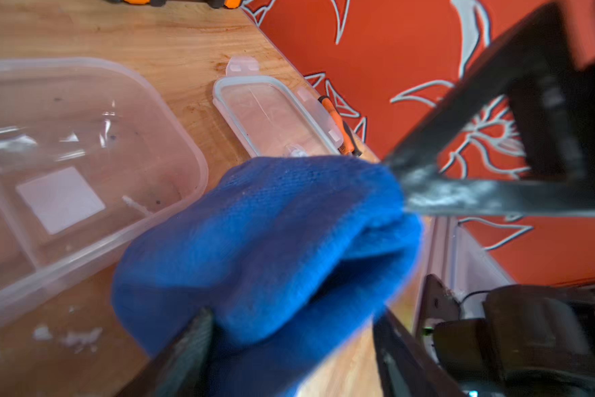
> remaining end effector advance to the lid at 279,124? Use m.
Approximately 0.294 m.
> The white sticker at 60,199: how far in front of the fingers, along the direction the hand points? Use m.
Approximately 0.086 m.
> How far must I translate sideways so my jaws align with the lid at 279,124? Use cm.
Left: 1.4 cm.
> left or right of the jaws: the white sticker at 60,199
Left.
